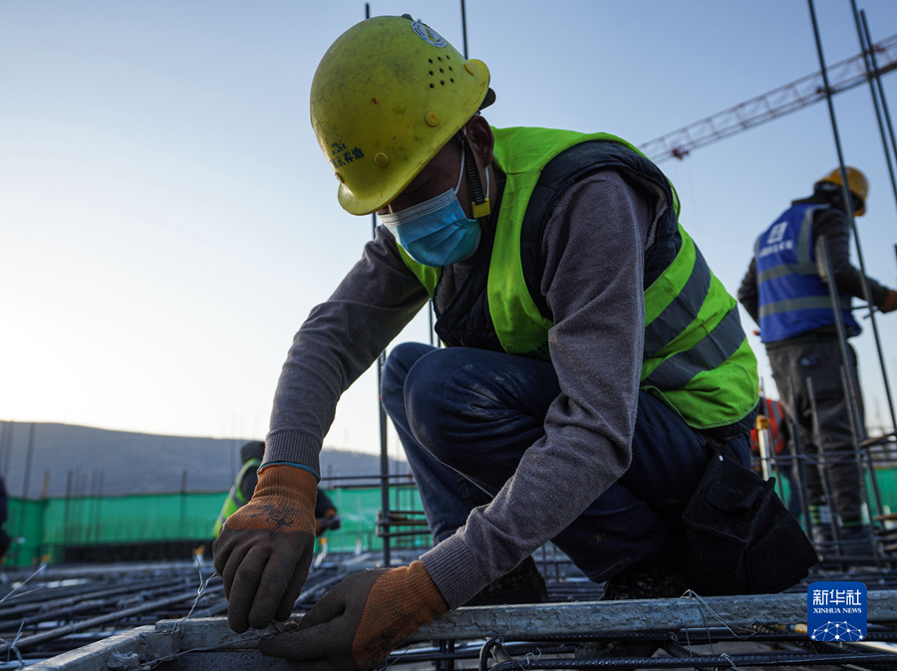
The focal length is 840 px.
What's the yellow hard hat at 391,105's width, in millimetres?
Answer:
214 mm
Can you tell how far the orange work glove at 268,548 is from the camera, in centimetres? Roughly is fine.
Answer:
102 cm
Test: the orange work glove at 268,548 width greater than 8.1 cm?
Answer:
yes
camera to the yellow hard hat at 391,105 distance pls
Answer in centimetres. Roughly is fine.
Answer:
120 cm
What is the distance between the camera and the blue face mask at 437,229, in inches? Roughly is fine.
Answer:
49 in
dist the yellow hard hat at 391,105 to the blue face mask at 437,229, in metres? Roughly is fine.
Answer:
0.19 m
